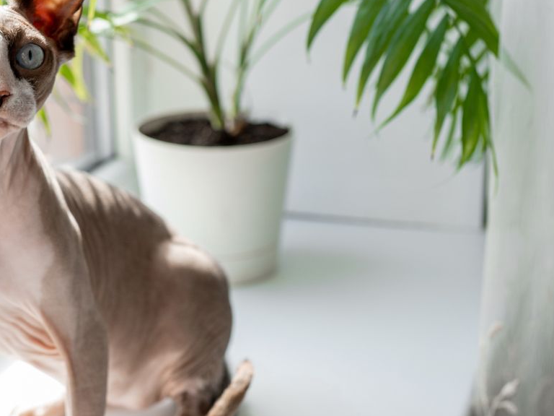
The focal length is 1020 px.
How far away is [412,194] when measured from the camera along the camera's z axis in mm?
1422

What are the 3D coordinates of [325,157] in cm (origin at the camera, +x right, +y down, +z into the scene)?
(7, -7, 143)

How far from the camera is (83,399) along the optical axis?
2.33 ft

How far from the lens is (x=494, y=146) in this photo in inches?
35.8

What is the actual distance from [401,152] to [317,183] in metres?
0.13

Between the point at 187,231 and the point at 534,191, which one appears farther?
the point at 187,231

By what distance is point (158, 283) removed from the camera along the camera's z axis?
86cm

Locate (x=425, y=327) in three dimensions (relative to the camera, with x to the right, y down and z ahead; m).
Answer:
(0.16, 0.13, 1.16)

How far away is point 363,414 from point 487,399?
116 mm

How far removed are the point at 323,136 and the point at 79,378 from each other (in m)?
0.77

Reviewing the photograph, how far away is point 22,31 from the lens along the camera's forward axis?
62cm

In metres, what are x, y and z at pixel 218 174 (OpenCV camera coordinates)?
(-0.07, -0.04, 1.15)

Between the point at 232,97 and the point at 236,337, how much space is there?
30 centimetres

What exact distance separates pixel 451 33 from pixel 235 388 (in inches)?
23.2

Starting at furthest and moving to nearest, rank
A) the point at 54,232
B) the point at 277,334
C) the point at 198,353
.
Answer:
the point at 277,334, the point at 198,353, the point at 54,232

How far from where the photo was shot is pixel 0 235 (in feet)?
2.19

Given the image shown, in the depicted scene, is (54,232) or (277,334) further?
(277,334)

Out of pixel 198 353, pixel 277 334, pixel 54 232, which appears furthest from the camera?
pixel 277 334

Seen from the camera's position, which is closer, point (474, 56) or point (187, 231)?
point (474, 56)

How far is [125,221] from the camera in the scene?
0.84 meters

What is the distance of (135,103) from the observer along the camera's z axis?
144cm

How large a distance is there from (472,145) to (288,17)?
0.53m

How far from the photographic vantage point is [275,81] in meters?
1.41
